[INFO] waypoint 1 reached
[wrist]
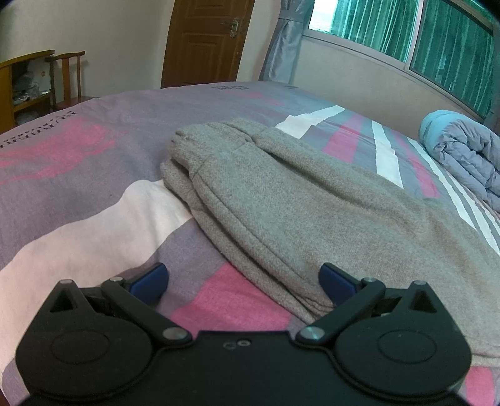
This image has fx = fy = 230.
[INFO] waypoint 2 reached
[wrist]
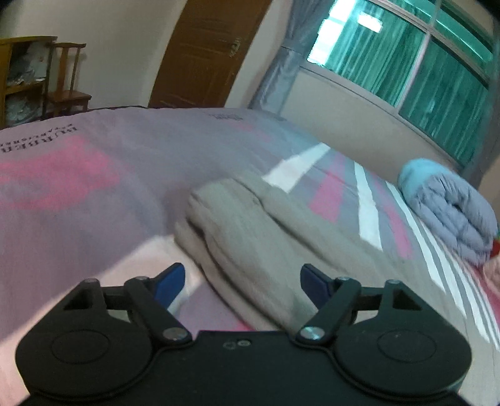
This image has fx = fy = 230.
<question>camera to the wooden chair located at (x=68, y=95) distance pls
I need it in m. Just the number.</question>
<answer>1.106</answer>
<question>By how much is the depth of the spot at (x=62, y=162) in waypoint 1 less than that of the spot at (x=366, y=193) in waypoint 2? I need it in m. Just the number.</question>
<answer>0.435</answer>
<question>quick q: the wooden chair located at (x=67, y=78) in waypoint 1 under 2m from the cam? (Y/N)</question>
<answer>Y</answer>
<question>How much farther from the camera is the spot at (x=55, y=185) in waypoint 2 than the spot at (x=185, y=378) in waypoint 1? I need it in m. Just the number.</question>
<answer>0.141</answer>
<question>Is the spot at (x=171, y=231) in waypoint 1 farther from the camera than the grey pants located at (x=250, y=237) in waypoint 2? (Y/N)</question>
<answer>N</answer>
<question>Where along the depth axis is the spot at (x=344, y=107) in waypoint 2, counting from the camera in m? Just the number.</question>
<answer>1.465</answer>
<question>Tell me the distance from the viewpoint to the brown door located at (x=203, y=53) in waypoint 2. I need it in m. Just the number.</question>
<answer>1.616</answer>
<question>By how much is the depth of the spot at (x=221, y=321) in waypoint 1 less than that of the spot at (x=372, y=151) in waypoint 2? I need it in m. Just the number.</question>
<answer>1.380</answer>
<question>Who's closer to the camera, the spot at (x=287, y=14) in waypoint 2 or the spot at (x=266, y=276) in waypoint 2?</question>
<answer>spot at (x=266, y=276) in waypoint 2</answer>
